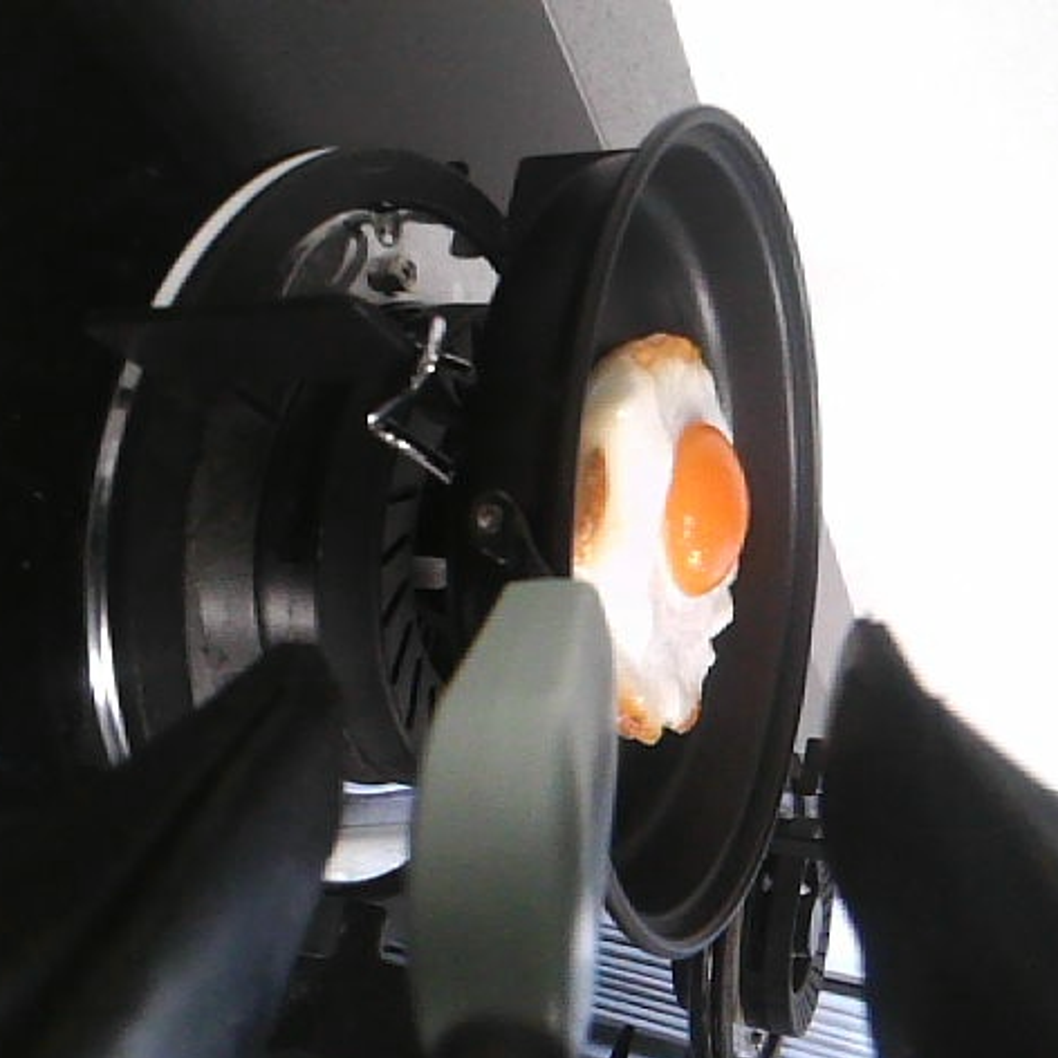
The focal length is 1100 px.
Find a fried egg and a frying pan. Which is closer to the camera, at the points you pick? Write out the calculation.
Fried egg: at (660, 536), depth ~ 23.6 cm
Frying pan: at (756, 382), depth ~ 29.0 cm
Compare the depths: 23.6 < 29.0
Closer: fried egg
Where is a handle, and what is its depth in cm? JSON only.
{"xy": [509, 830], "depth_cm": 8.6}
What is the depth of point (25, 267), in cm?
17.7
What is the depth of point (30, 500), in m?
0.179
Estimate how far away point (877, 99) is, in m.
0.445
